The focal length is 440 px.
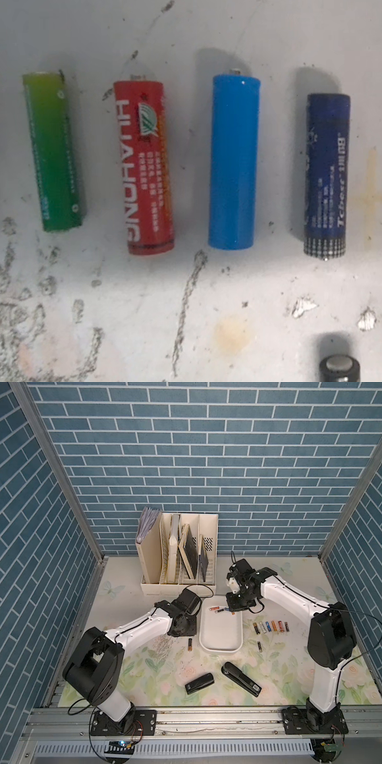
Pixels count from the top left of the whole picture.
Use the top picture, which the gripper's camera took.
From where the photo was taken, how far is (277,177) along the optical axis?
5.59 inches

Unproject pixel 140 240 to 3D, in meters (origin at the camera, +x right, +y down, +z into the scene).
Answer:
(-0.012, 0.013, 0.140)

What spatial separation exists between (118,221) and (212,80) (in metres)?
0.051

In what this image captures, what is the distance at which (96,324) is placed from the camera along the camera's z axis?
160 millimetres

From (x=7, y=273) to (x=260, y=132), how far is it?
0.088 meters

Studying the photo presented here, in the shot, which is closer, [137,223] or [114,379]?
[137,223]

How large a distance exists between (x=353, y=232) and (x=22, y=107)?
107mm

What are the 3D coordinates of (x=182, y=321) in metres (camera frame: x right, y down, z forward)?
(-0.001, 0.040, 0.155)

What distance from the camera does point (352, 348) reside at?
146mm

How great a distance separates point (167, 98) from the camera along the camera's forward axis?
145 mm

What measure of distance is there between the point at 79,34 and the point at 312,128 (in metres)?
0.073

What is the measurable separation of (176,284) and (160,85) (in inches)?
2.35

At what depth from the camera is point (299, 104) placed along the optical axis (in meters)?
0.137

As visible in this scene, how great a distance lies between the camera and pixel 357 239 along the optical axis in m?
0.140

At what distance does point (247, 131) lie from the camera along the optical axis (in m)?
0.130

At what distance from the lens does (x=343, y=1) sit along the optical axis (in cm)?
12.9

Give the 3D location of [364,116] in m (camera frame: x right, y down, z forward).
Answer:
(0.055, -0.022, 0.133)

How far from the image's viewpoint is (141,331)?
0.158 m

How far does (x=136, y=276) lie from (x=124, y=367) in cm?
2.9
